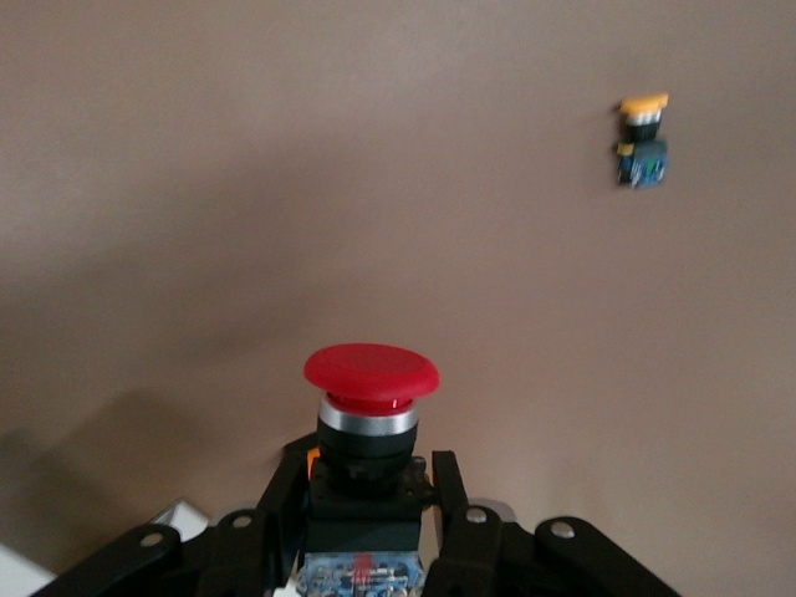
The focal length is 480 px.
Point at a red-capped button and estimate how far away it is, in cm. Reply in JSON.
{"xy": [368, 379], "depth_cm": 12.7}
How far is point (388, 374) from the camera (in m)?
0.13
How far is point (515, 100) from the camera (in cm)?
43.2
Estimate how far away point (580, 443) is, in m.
0.59
